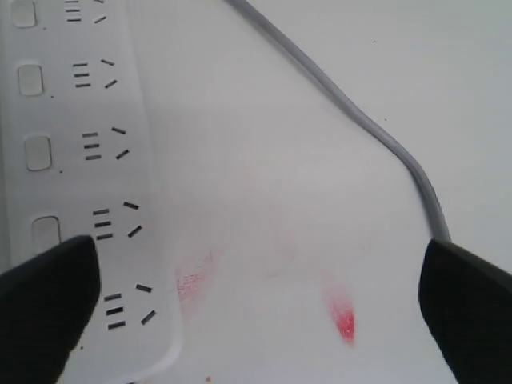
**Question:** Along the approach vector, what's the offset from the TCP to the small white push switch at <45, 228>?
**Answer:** 7.4 centimeters

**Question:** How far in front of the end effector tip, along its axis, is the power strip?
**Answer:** 9.4 centimeters

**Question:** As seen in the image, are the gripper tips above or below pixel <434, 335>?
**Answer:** above

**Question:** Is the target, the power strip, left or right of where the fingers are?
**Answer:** left

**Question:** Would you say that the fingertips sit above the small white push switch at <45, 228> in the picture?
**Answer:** no

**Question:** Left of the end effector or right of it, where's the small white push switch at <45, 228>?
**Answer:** left

